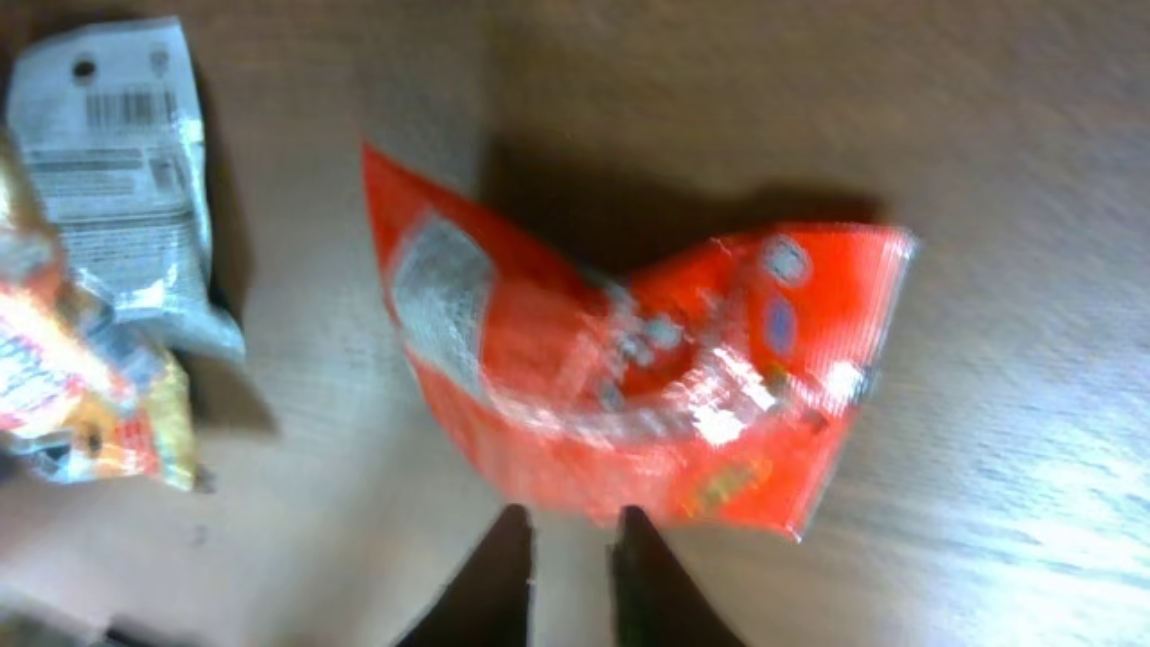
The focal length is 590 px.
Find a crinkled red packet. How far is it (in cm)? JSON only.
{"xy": [653, 392], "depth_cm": 14.9}
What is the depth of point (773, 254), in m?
0.15
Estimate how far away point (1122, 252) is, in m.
0.13
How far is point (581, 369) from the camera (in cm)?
14.7
